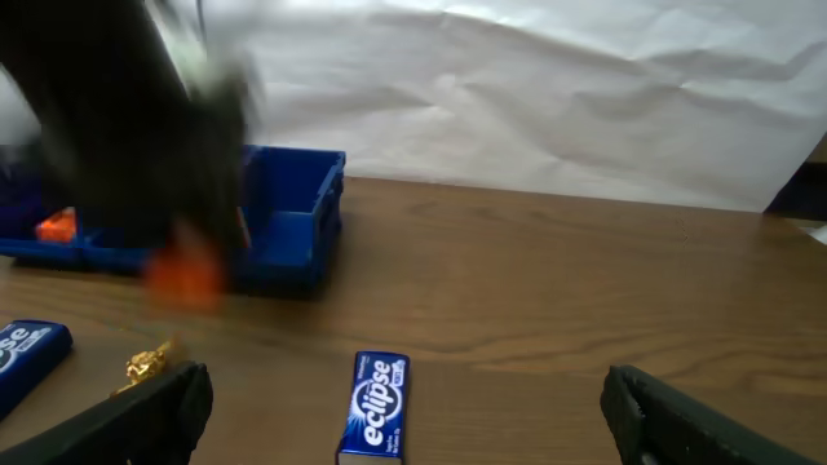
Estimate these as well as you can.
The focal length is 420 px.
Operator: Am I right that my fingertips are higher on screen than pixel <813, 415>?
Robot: yes
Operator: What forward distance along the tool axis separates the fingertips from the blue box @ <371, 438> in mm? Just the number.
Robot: 85
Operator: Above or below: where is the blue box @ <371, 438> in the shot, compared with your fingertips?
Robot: below
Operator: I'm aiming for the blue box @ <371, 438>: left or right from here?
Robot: left
